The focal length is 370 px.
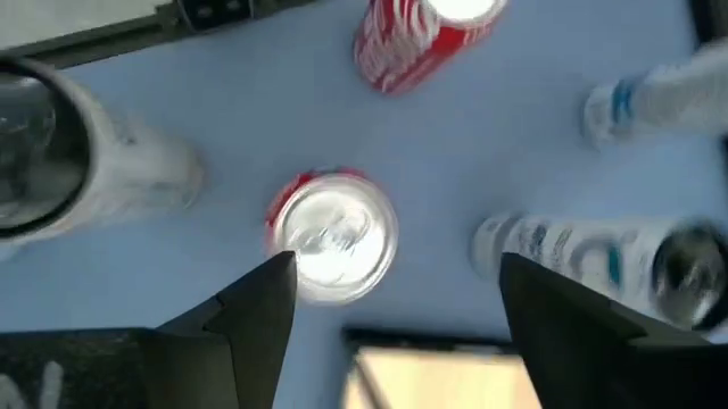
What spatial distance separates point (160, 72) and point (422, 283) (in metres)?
0.243

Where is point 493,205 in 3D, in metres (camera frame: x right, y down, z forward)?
(0.104, -0.002, 0.312)

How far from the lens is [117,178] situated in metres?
0.118

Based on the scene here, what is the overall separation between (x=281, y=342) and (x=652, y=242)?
0.570 ft

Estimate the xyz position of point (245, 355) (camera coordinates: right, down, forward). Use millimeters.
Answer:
(-22, 27, 66)

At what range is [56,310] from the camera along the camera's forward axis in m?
0.231

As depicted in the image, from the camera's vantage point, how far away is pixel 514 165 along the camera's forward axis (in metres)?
0.316

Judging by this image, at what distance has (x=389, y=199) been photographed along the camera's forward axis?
0.948 feet

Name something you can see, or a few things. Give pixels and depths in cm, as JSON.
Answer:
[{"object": "upright red can", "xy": [331, 238], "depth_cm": 15.3}]

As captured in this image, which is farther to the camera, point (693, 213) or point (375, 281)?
point (693, 213)

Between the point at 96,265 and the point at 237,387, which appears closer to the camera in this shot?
the point at 237,387

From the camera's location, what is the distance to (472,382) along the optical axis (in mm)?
262

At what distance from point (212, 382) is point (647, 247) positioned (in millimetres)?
191

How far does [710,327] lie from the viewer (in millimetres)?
174

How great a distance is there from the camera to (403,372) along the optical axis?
24.8cm

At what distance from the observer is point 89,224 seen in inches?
4.66

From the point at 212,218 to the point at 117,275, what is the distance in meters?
0.069

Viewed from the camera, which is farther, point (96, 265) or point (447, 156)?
point (447, 156)
